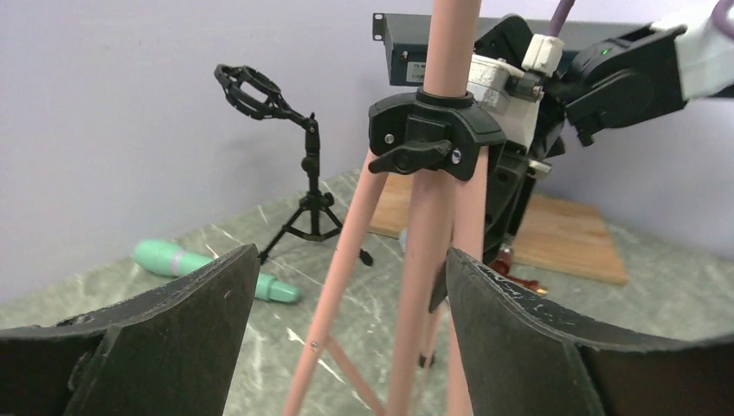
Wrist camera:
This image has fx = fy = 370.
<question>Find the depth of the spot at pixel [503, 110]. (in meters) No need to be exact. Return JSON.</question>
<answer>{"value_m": 0.23}</answer>
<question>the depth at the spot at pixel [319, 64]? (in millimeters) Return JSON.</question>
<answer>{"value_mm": 671}</answer>
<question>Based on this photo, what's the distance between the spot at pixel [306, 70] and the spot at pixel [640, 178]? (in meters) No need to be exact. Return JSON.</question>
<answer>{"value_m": 0.65}</answer>
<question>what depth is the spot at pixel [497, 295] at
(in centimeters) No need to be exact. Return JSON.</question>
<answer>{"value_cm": 9}</answer>
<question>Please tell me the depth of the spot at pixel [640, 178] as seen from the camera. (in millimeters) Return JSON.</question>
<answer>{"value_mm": 699}</answer>
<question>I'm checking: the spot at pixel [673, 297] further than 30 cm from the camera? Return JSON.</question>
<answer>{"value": true}</answer>
